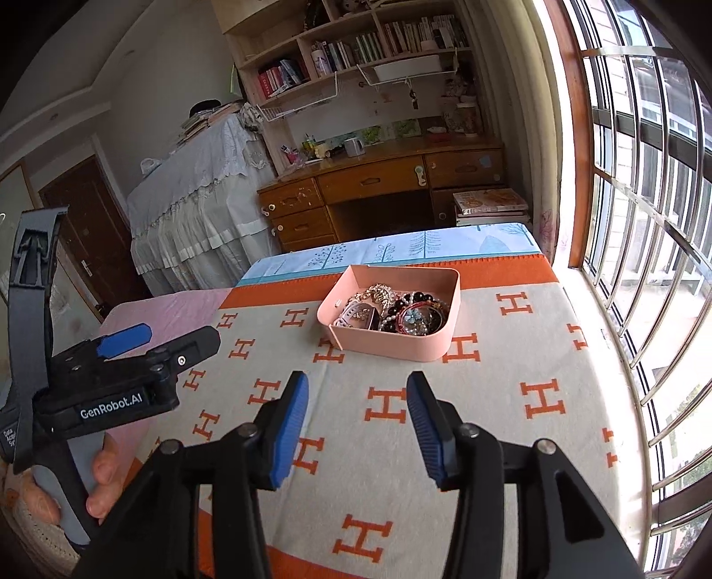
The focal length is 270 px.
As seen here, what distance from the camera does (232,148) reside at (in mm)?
1189

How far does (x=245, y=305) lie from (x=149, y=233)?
1823mm

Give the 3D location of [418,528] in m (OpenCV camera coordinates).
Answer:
(0.054, 0.194, 0.176)

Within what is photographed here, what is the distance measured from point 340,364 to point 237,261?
53.21 inches

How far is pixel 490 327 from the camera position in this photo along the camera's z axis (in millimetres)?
319

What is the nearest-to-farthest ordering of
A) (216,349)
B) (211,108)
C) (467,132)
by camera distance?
(216,349), (467,132), (211,108)

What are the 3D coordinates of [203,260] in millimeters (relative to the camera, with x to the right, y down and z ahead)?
(-968, -289, 1506)

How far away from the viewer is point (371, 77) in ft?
3.105

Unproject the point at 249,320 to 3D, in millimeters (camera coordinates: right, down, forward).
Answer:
(-204, 26, 491)

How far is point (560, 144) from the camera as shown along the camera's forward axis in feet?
1.359

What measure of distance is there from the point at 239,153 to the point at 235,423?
141.9cm

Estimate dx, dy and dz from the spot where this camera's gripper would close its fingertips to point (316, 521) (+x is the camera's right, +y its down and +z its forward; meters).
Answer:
(-0.040, 0.172, 0.073)

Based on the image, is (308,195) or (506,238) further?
(308,195)

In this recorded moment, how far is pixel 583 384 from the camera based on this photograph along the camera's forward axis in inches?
8.36

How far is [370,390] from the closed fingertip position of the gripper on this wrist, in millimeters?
188

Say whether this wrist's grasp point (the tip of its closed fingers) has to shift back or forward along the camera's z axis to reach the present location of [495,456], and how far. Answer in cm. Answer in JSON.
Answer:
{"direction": "back", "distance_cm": 6.8}

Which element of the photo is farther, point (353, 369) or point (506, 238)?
point (506, 238)

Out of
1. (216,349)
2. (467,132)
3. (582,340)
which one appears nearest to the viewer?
(216,349)

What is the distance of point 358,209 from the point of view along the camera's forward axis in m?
1.476

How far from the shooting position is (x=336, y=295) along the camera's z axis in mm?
404

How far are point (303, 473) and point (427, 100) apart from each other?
5.476 feet

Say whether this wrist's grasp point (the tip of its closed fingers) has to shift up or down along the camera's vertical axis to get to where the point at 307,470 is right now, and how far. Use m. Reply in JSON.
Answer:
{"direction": "down", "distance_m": 0.137}

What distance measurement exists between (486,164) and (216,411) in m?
1.172

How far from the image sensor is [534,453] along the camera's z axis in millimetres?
60

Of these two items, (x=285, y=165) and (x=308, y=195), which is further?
(x=285, y=165)

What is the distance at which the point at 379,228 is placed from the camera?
1.571 meters

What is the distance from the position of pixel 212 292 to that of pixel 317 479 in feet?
2.918
